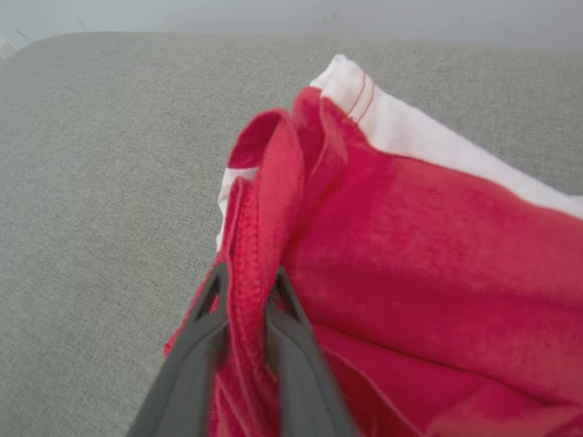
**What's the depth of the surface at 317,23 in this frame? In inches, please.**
Around 19.1 in.

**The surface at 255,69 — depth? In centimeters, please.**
Around 25.1 cm.

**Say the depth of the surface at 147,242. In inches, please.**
Around 7.2 in.

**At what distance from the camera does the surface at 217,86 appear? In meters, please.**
Around 0.248 m.

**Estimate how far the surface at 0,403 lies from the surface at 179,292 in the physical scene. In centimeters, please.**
Around 12.2 cm.

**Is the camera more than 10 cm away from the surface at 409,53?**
Yep.

